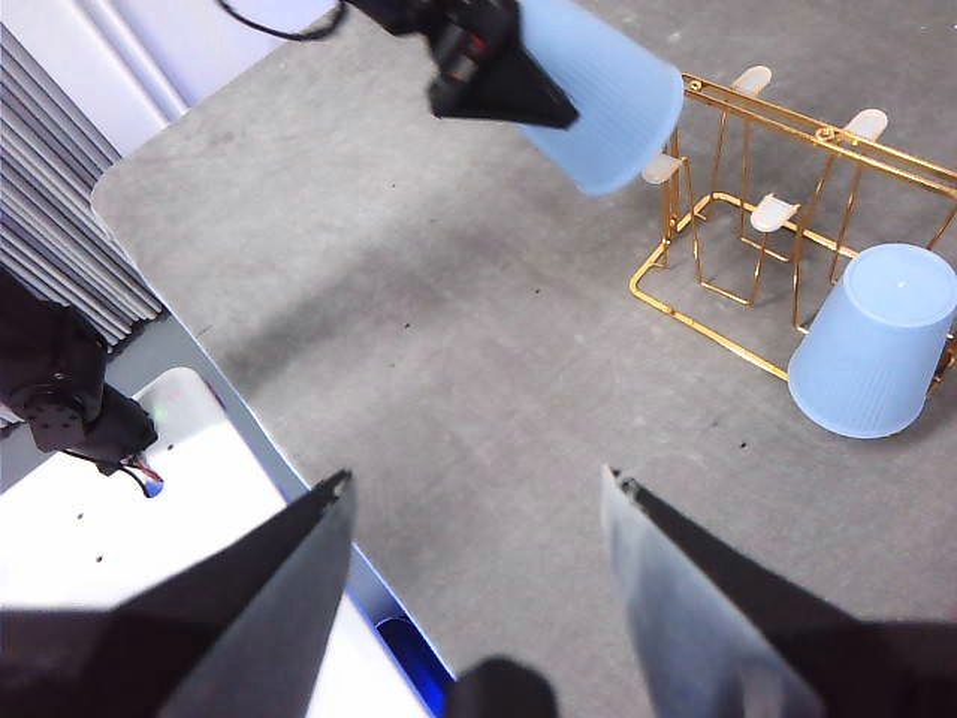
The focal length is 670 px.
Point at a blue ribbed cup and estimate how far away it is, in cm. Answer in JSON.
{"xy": [862, 367], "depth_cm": 38.2}
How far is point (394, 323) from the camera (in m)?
0.610
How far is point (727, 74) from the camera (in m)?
0.675
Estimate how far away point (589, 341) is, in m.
0.556
